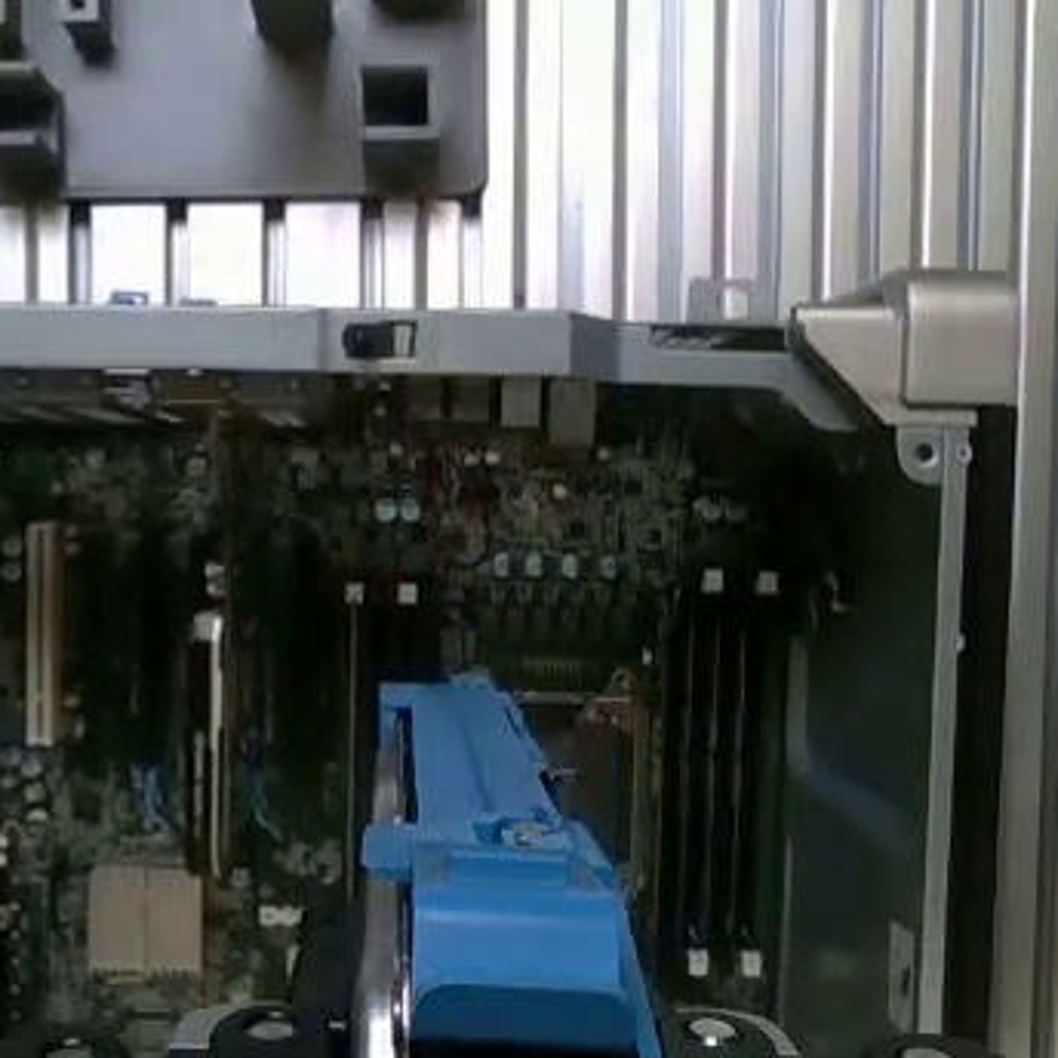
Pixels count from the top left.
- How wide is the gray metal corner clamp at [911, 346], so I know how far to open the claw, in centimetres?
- 4.0 centimeters
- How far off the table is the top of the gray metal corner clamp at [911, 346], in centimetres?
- 15.9 centimeters
